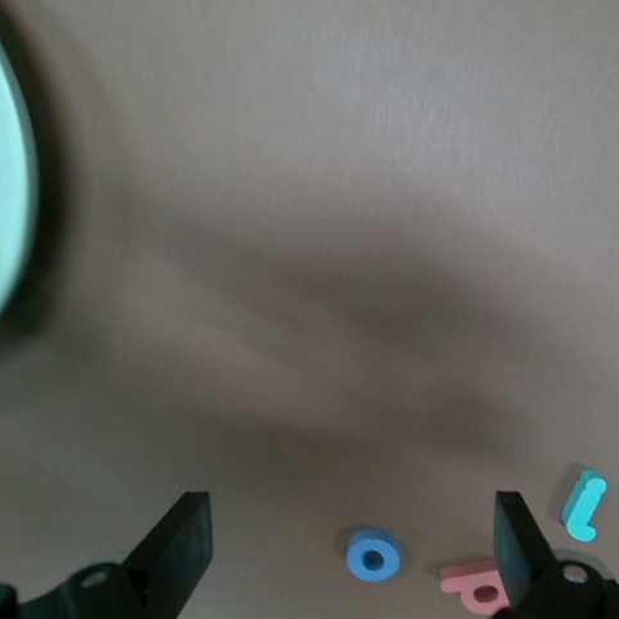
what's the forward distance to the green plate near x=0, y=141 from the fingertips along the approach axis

38 mm

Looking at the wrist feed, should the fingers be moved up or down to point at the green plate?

Up

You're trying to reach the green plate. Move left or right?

Left

